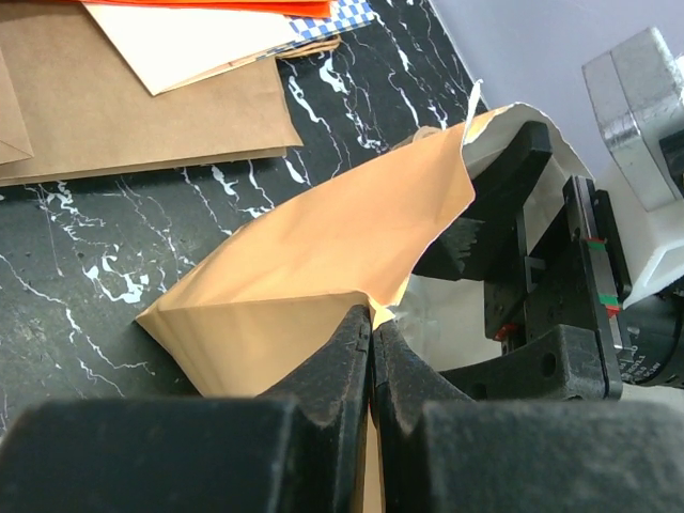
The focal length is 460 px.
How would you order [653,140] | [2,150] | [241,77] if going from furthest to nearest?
[241,77], [2,150], [653,140]

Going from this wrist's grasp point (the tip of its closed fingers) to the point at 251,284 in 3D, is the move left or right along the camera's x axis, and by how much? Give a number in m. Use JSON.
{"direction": "left", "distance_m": 0.048}

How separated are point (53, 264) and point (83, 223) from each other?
3.5cm

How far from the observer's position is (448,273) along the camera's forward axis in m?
0.259

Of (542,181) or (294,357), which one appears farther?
(542,181)

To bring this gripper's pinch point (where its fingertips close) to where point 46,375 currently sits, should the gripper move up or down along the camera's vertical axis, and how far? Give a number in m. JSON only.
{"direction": "down", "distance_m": 0.059}

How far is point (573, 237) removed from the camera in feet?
0.575

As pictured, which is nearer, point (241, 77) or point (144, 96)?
point (144, 96)

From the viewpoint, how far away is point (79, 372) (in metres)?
0.324

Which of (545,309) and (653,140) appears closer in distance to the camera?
(653,140)

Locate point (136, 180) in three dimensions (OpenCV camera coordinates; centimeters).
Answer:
(-16.0, -6.0, 37.3)

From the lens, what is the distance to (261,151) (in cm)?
39.7

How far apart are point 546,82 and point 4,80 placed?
606 mm

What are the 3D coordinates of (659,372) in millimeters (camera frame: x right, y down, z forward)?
(132, 48, 180)

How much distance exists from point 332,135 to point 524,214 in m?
0.303

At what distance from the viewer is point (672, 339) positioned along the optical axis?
0.570ft

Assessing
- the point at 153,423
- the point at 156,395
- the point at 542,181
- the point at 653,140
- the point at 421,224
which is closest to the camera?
the point at 153,423

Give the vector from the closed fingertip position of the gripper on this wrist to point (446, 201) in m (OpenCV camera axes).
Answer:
(0.029, -0.039, 0.019)

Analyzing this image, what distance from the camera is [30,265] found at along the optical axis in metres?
0.324

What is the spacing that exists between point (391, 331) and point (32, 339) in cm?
29.4

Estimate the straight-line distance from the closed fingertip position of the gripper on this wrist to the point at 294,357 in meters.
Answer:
0.045

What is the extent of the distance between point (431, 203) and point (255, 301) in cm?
7.9

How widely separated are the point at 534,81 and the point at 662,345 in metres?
0.560

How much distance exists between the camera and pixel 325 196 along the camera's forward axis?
0.714 ft

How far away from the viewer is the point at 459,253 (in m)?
0.245

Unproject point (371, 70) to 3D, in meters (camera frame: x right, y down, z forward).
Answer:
(0.036, -0.219, 0.543)

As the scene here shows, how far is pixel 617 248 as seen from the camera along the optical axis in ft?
0.519
